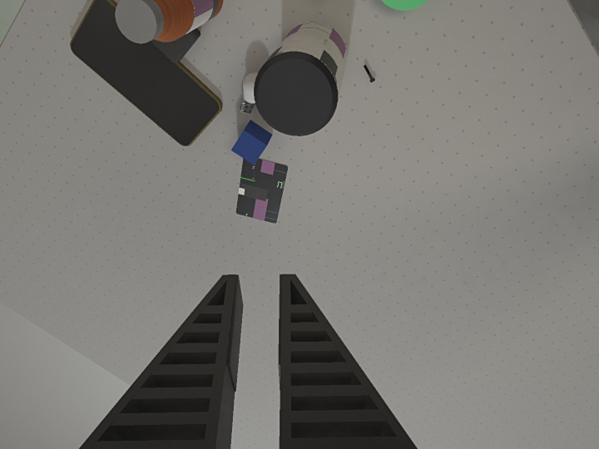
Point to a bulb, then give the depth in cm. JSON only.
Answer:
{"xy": [248, 93], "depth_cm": 43.2}

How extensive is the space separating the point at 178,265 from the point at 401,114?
0.375m

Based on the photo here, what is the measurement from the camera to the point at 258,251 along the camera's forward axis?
1.912 feet

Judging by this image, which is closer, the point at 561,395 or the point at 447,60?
the point at 447,60

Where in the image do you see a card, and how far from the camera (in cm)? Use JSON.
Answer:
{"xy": [261, 189], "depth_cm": 52.4}

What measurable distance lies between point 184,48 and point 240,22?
6.1 cm

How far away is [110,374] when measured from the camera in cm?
239.0

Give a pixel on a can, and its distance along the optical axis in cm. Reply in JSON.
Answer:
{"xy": [302, 80], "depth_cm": 31.8}

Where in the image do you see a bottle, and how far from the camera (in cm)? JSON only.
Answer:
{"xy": [163, 17], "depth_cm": 30.8}

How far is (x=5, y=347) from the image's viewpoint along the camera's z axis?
2388mm

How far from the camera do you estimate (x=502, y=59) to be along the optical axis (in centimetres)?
40.1

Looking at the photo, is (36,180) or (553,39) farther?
(36,180)

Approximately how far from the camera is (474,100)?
0.426 metres

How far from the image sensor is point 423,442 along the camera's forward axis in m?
0.791

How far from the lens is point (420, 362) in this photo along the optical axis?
26.15 inches

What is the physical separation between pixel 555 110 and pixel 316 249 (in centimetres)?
30.7

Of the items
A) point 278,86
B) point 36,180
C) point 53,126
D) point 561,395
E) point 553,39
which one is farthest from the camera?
point 561,395

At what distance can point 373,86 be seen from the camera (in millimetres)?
433

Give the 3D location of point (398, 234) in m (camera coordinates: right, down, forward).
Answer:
(0.124, 0.012, 0.532)

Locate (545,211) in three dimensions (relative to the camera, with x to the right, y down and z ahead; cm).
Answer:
(27.9, -1.5, 48.4)

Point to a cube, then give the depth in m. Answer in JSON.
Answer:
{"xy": [252, 142], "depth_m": 0.457}

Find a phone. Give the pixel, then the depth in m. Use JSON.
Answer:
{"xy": [145, 76], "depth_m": 0.454}

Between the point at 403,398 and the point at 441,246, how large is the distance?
32.8 centimetres
